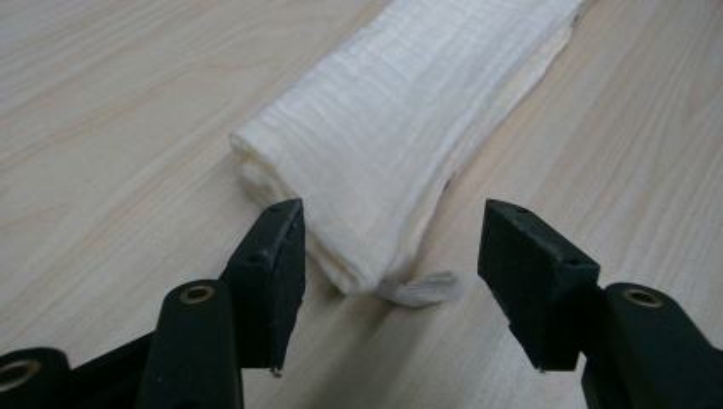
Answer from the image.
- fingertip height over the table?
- About 0.9 inches
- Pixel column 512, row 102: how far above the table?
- About 0.0 inches
